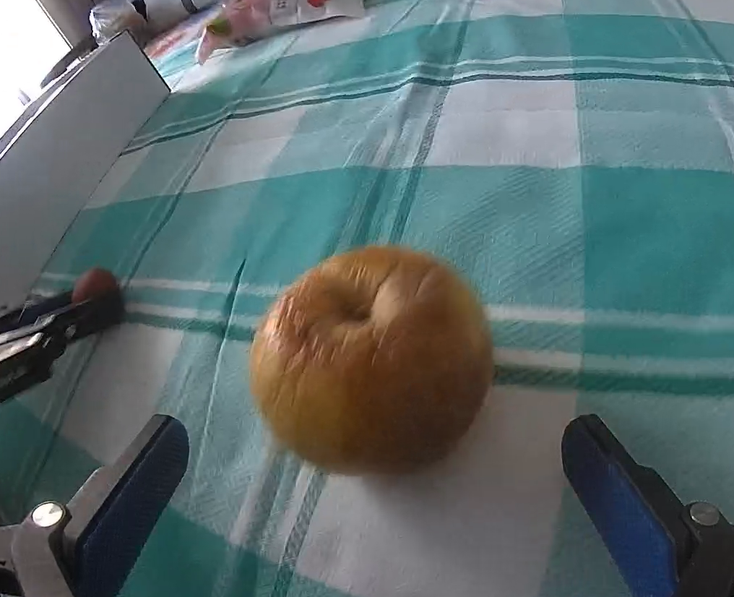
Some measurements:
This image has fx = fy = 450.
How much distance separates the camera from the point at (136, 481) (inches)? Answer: 3.2 inches
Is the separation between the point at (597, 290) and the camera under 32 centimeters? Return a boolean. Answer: true
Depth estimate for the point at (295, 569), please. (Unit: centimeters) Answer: 12.1 centimeters
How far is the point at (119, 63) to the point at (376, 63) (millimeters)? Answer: 297 millimeters
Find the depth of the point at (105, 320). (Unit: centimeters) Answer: 22.3 centimeters
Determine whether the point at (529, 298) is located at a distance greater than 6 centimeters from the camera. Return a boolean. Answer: true
